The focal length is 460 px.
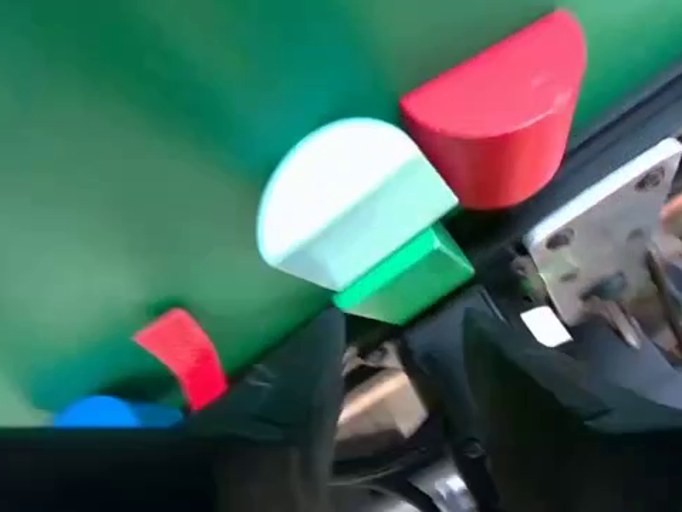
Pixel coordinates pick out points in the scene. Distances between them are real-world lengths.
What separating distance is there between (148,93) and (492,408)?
8.5 centimetres

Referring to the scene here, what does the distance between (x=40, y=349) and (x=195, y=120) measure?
0.253 ft

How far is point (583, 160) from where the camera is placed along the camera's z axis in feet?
0.460

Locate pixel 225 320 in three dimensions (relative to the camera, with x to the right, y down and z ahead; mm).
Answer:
(-36, 20, 147)

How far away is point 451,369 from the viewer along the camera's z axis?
0.155 meters

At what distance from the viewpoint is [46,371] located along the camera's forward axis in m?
0.130

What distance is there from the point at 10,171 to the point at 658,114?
166mm

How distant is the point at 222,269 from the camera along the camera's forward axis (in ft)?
0.417

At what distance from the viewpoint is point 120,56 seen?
7.5 cm

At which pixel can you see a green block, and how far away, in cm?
(409, 279), 13.0 cm

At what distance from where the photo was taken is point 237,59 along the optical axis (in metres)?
0.083

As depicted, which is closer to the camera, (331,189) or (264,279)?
(331,189)

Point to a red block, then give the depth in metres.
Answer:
(503, 108), 0.095 metres

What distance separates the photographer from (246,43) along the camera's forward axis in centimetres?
8.1

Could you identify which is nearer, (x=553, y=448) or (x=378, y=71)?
(x=553, y=448)

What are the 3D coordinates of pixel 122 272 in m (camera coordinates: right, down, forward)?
(-0.052, 0.004, 0.113)

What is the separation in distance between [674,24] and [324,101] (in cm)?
10.6

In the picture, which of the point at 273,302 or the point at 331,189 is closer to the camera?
the point at 331,189

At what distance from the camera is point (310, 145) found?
0.101m

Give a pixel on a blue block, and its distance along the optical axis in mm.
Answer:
(107, 414), 145 mm
